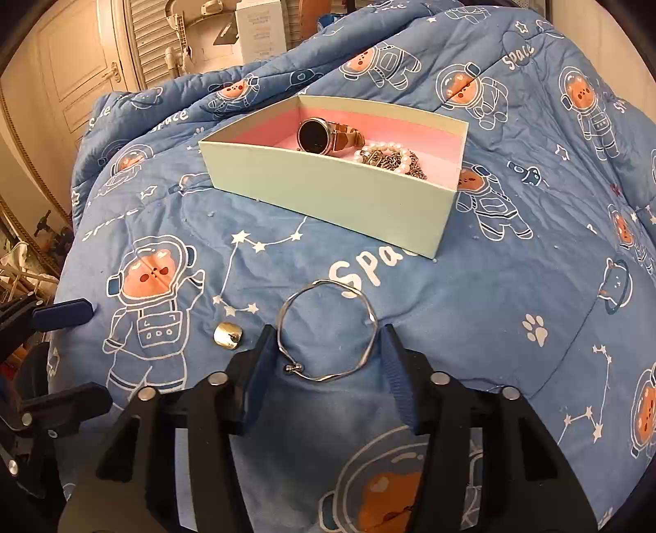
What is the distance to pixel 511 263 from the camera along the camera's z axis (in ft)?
0.45

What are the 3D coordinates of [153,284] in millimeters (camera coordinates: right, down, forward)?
(-113, 13, 136)

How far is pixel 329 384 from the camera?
0.334 ft

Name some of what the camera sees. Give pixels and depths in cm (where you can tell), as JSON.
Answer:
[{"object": "bangle", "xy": [328, 328]}, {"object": "box", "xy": [328, 197], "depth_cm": 15.1}, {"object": "quilt", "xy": [472, 295], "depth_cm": 12.4}, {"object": "small charm", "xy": [226, 335], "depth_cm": 11.5}, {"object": "watch", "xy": [316, 136], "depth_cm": 21.7}]

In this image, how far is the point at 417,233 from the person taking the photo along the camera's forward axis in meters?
0.14

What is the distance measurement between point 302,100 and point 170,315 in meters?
0.27

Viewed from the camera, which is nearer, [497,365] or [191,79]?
[497,365]

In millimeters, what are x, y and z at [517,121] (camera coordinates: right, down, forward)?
(247, -186, 217)

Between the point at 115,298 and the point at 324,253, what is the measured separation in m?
0.15

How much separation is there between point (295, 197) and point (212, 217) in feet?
0.23

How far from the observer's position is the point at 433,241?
0.13m

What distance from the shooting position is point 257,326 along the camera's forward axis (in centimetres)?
12.1

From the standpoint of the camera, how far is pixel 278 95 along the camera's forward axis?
333mm

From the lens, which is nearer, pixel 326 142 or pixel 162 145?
pixel 326 142

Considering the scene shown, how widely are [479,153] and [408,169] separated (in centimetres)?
12.5

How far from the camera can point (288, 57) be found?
286 mm

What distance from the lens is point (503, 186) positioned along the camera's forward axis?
0.19m

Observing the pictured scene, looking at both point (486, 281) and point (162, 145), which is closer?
point (486, 281)
